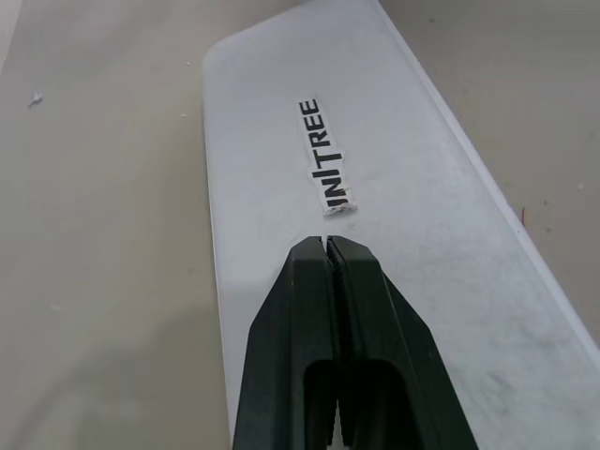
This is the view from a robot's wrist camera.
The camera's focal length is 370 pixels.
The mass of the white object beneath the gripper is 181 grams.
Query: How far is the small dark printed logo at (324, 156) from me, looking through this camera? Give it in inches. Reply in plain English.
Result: The range from the camera to the small dark printed logo at (324, 156) is 4.6 in.
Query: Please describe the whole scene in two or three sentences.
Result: A long white object with a flat top and a rounded corner lies on a dull greyish-beige surface. A label with dark capital letters is attached to its top, and a dark two-fingered gripper extends over it from the bottom of the view. A few small specks of debris are scattered on the surrounding surface.
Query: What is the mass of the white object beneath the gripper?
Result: The mass of the white object is 181 grams.
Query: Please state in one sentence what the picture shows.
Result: The picture shows a dark gripper positioned above a flat white object that bears a label with dark capital letters.
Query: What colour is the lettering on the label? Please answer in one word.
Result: Black.
